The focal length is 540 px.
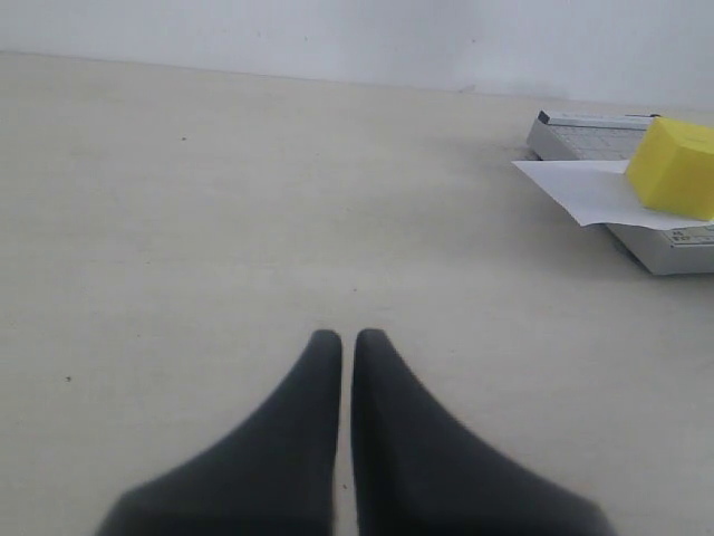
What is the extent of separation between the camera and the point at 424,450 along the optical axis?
68 millimetres

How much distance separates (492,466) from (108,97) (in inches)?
22.75

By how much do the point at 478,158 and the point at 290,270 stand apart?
28.3 centimetres

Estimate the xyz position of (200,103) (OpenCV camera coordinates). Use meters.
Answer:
(-0.157, -0.148, 0.570)

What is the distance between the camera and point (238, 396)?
298 mm

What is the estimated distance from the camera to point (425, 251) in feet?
1.410

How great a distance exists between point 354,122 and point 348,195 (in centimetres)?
15.1

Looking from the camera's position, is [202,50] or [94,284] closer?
[94,284]

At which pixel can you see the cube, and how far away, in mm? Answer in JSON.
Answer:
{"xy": [674, 166], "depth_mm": 448}

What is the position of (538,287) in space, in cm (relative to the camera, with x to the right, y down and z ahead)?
(14.7, 3.4, 42.0)

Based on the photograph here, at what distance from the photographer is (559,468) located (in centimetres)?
29.8

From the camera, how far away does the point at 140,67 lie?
2.008 feet

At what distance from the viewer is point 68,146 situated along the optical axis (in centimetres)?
47.0

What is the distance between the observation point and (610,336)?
389 mm

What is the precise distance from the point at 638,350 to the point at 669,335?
0.123ft

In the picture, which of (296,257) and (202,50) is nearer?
(296,257)

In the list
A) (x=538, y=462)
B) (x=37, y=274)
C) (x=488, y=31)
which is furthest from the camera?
(x=488, y=31)

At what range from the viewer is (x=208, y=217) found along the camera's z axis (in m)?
0.417
